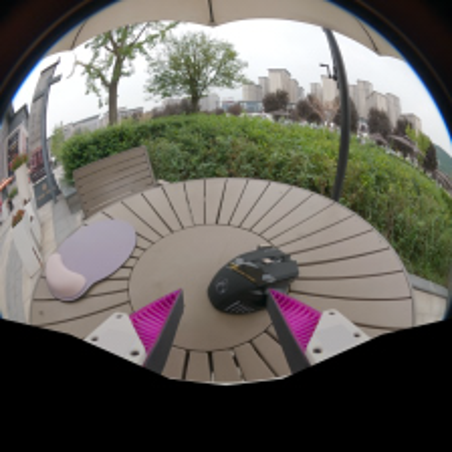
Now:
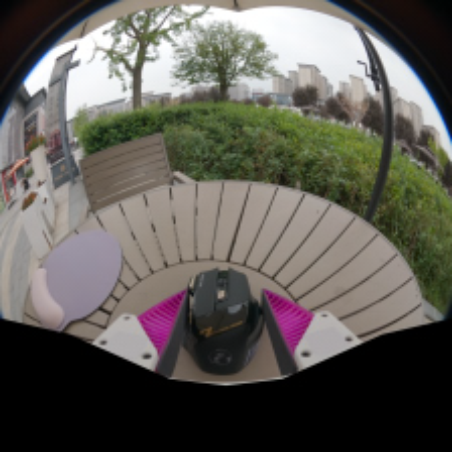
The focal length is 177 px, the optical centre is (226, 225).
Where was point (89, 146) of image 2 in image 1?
[70, 163]
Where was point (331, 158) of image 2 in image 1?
[299, 157]
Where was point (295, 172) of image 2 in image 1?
[266, 174]
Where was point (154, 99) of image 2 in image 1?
[126, 115]
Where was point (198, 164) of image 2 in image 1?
[176, 175]
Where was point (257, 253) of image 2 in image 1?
[236, 218]
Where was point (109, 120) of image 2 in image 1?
[88, 136]
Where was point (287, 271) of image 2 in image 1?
[259, 226]
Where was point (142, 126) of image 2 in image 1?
[119, 141]
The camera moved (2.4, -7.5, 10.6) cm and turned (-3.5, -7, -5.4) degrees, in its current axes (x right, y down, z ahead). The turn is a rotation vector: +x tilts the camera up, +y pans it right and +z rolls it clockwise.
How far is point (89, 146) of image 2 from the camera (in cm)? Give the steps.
Same point in image 1: (70, 163)
Lens distortion: too large to triangulate
Depth ≈ 207.2 cm
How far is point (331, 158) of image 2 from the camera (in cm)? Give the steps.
Same point in image 1: (299, 157)
Lens distortion: too large to triangulate
Depth ≈ 117.3 cm
